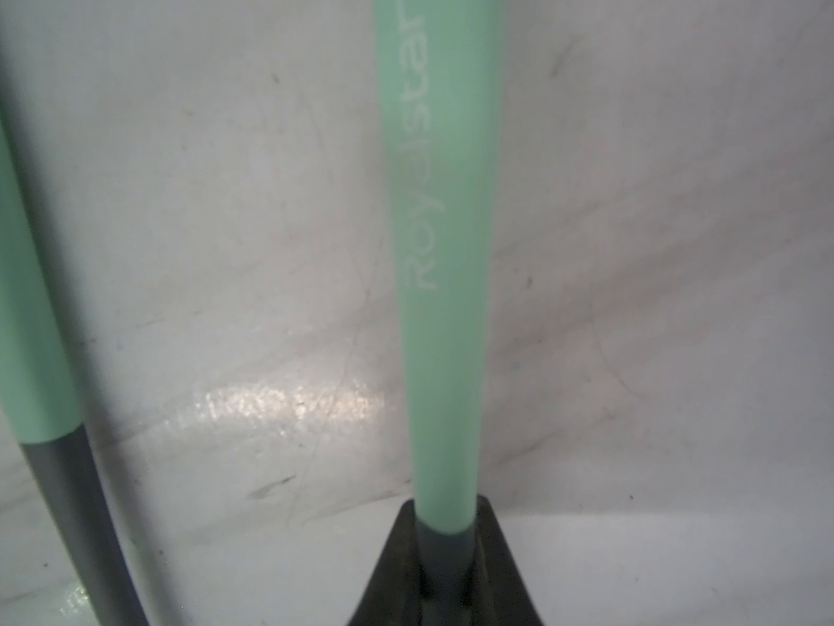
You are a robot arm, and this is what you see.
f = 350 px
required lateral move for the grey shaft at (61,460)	left
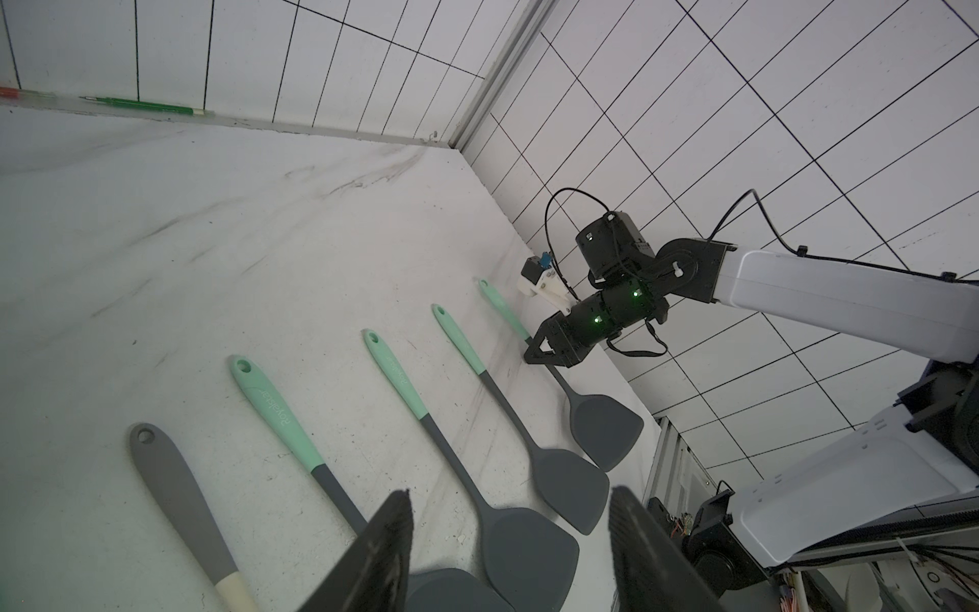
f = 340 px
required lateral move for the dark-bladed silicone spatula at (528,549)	right
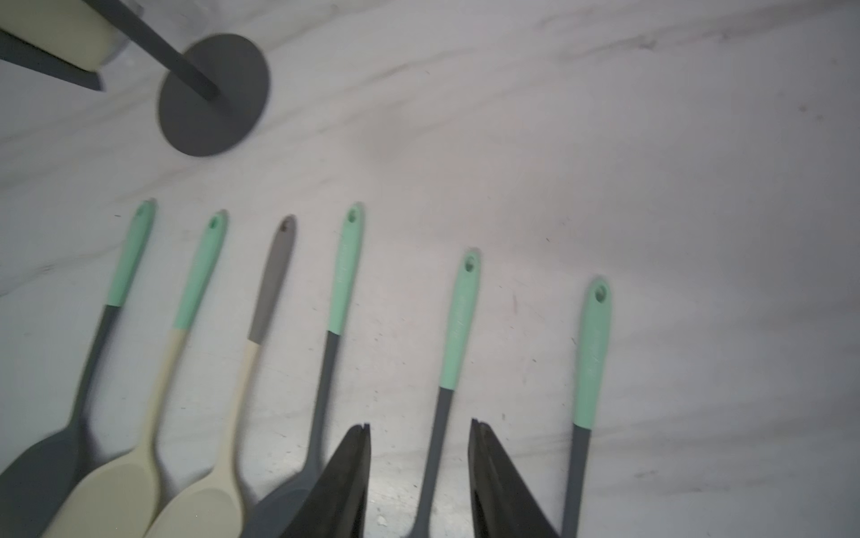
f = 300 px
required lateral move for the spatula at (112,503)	left
